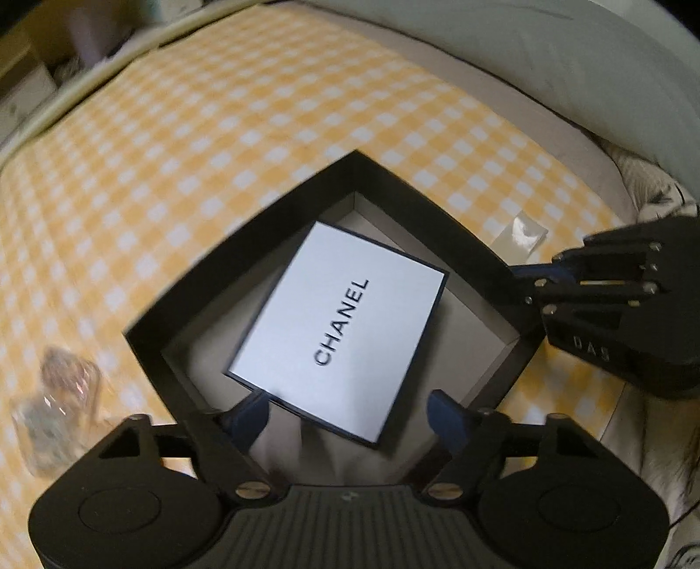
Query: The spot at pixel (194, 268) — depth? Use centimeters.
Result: About 17.8 cm.
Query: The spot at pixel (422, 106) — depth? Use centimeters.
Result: About 31.0 cm.
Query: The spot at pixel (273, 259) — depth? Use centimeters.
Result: About 22.9 cm.
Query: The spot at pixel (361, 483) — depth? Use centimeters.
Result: About 19.5 cm.
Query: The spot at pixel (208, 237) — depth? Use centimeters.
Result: About 24.8 cm.
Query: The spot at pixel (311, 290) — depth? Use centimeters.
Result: About 18.6 cm.
